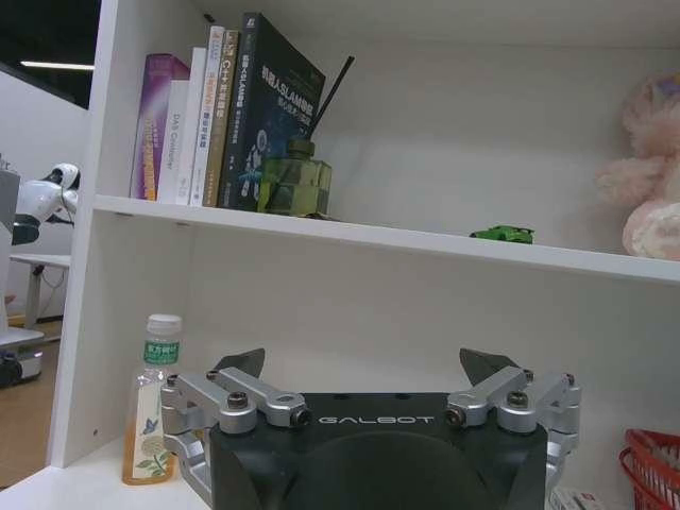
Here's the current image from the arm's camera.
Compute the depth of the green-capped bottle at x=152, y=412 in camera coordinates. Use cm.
50.3 cm
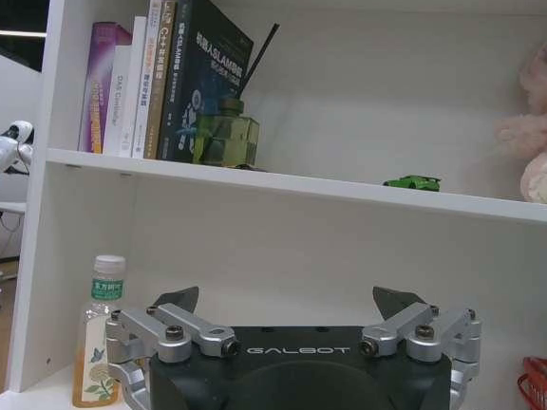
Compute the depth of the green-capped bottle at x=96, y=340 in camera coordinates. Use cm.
49.6 cm
